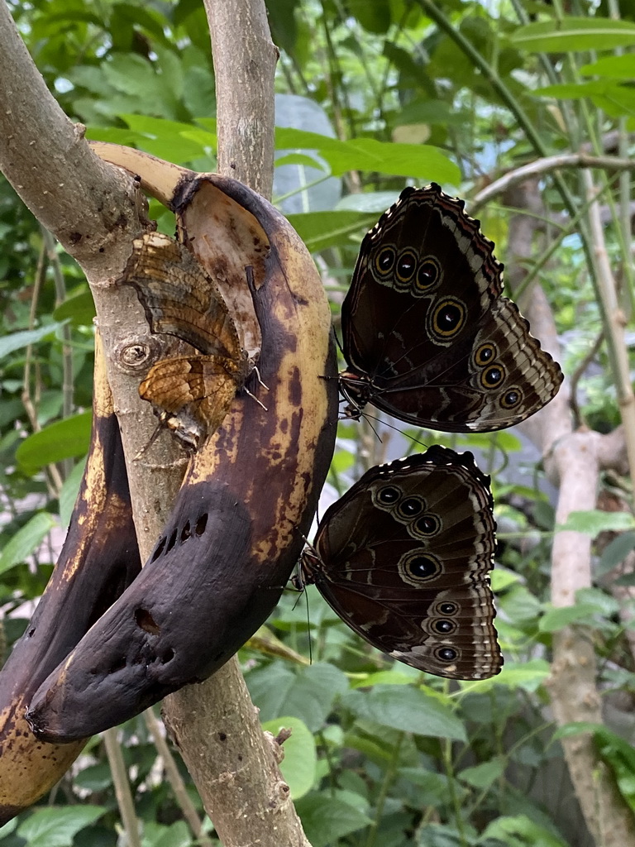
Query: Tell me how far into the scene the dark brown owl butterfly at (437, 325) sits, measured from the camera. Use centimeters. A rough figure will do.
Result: 37 centimeters
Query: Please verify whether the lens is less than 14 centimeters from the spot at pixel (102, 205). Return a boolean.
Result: False
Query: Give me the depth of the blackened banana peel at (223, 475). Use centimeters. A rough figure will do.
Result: 32 centimeters
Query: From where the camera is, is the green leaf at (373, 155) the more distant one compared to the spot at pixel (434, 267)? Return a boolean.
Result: True
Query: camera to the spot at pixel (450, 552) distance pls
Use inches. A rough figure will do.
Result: 15 inches
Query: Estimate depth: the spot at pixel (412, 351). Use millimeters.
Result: 374 millimeters
